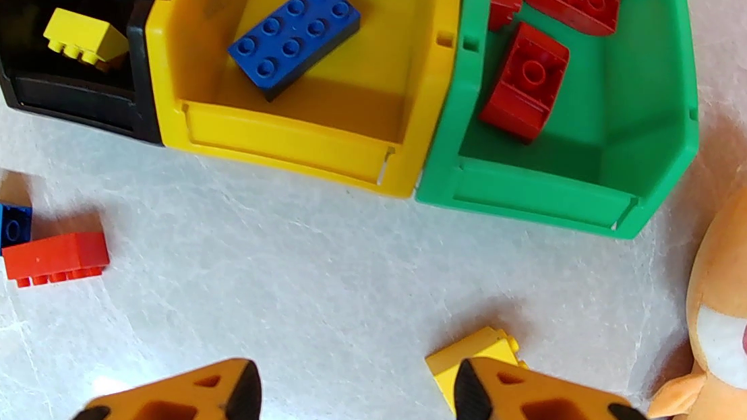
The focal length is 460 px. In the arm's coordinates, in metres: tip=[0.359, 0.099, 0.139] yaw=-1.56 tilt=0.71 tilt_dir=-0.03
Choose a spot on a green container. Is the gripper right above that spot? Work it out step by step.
Green container: at (545, 203)
Spot straight below the gripper: (344, 299)
Offset right in the image ≈ 0.090 m
Offset up in the image ≈ 0.043 m
Image right, in the arm's axes = (cos(yaw), sin(yaw)) = (cos(-1.56), sin(-1.56)) = (0.011, -1.000)
Image up, in the arm's axes = (-sin(yaw), cos(yaw)) = (1.000, 0.011)
Move = offset right * image right + offset up * image up = 0.090 * (0.011, -1.000) + 0.043 * (1.000, 0.011) = (0.044, -0.090) m
Goal = tip + move = (0.359, 0.099) + (0.044, -0.090) = (0.403, 0.009) m
Length of the move = sqrt(0.044^2 + (-0.090)^2) = 0.100 m
Lined up (within 0.02 m)? 0.100 >= 0.02, so no
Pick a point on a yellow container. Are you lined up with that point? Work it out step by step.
Yellow container: at (289, 149)
Spot straight below the gripper: (344, 299)
Offset right in the image ≈ -0.024 m
Offset up in the image ≈ 0.069 m
Image right, in the arm's axes = (cos(yaw), sin(yaw)) = (cos(-1.56), sin(-1.56)) = (0.011, -1.000)
Image up, in the arm's axes = (-sin(yaw), cos(yaw)) = (1.000, 0.011)
Move = offset right * image right + offset up * image up = -0.024 * (0.011, -1.000) + 0.069 * (1.000, 0.011) = (0.069, 0.025) m
Goal = tip + move = (0.359, 0.099) + (0.069, 0.025) = (0.428, 0.124) m
Length of the move = sqrt(0.069^2 + 0.025^2) = 0.073 m
Lined up (within 0.02 m)? 0.073 >= 0.02, so no
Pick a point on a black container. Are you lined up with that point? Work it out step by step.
Black container: at (73, 108)
Spot straight below the gripper: (344, 299)
Offset right in the image ≈ -0.144 m
Offset up in the image ≈ 0.094 m
Image right, in the arm's axes = (cos(yaw), sin(yaw)) = (cos(-1.56), sin(-1.56)) = (0.011, -1.000)
Image up, in the arm's axes = (-sin(yaw), cos(yaw)) = (1.000, 0.011)
Move = offset right * image right + offset up * image up = -0.144 * (0.011, -1.000) + 0.094 * (1.000, 0.011) = (0.092, 0.145) m
Goal = tip + move = (0.359, 0.099) + (0.092, 0.145) = (0.451, 0.244) m
Length of the move = sqrt(0.092^2 + 0.145^2) = 0.172 m
Lined up (within 0.02 m)? 0.172 >= 0.02, so no
